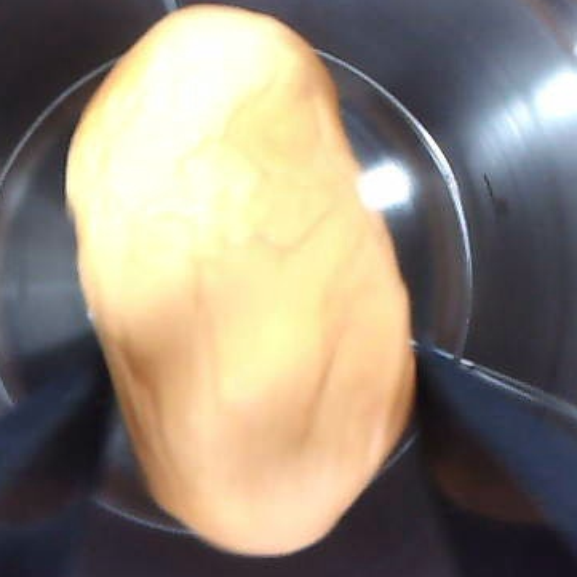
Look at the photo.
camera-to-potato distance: 3.6 inches.
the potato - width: 1.7 inches.
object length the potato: 2.9 inches.
